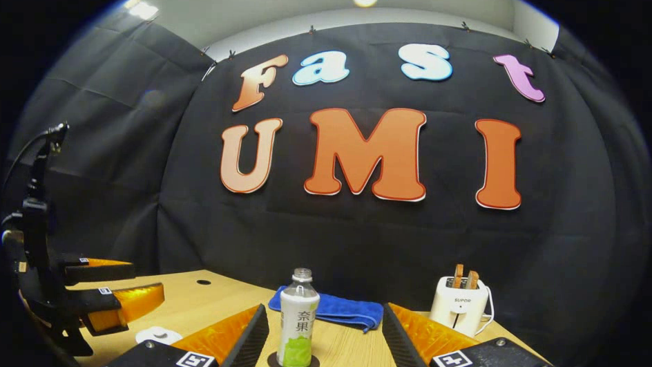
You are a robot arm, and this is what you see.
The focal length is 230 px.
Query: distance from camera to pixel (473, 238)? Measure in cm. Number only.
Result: 46.2
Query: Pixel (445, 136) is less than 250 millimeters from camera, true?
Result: No.
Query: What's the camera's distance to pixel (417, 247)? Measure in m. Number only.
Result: 0.512
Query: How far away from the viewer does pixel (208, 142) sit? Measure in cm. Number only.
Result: 85.9
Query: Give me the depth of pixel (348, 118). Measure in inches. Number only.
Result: 25.3
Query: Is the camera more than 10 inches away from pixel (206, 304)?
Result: Yes.
